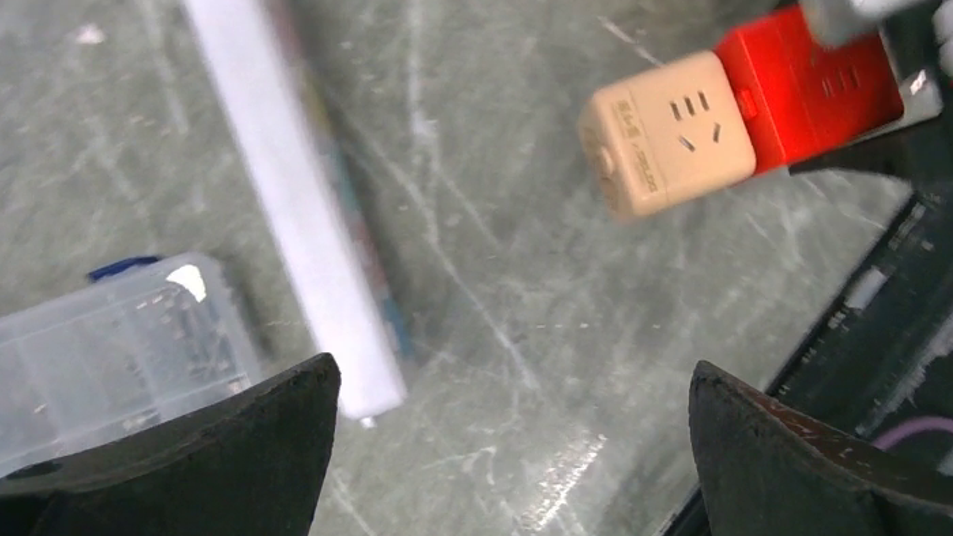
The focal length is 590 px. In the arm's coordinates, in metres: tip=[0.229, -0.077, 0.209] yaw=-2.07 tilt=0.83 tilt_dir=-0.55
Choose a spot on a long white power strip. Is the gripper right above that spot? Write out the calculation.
Long white power strip: pixel (248, 42)
Going straight down, the gripper lands at: (506, 309)
Error right in the image ~ -0.113 m
Error up in the image ~ 0.120 m
Image right, in the arm's axes = (cos(yaw), sin(yaw)) = (cos(-2.07), sin(-2.07)) = (-0.479, -0.878)
Image up, in the arm's axes = (-sin(yaw), cos(yaw)) = (0.878, -0.479)
Move = error right * image right + error up * image up = -0.113 * (-0.479, -0.878) + 0.120 * (0.878, -0.479) = (0.159, 0.042) m
Target = tip + move = (0.229, -0.077) + (0.159, 0.042) = (0.388, -0.035) m
Distance to move = sqrt(0.159**2 + 0.042**2) = 0.164 m
Lined up (within 0.02 m)? 0.164 >= 0.02, so no
